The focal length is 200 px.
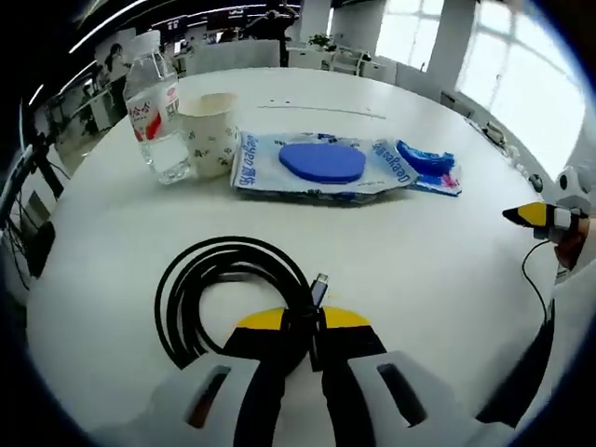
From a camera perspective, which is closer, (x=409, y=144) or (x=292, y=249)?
(x=292, y=249)

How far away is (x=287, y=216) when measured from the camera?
0.182 m

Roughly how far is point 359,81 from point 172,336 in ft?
3.151

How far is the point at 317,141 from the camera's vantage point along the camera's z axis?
10.18 inches

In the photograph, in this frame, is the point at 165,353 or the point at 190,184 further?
the point at 190,184

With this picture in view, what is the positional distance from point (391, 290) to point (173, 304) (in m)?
0.174

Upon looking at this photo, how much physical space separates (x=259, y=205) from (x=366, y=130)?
25.7 cm

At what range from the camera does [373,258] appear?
0.165 m

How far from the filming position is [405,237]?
0.607 feet

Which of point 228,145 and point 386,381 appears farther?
point 228,145

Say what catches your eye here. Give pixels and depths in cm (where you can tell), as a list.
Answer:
- coiled black cable [228,298]
- smaller blue packet [430,168]: 25.3 cm
- water bottle [156,116]
- wet-wipe pack [317,166]: 21.1 cm
- paper cup [209,132]: 15.2 cm

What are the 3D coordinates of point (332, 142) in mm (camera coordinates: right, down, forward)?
(41, -112, 262)

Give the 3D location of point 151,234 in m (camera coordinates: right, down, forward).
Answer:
(-0.148, 0.012, 0.149)

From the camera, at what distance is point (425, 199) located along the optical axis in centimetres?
22.7

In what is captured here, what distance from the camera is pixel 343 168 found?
0.216 m

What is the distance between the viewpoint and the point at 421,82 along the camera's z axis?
0.996 metres

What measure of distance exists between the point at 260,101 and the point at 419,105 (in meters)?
0.673

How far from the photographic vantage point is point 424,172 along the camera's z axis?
25.6 centimetres
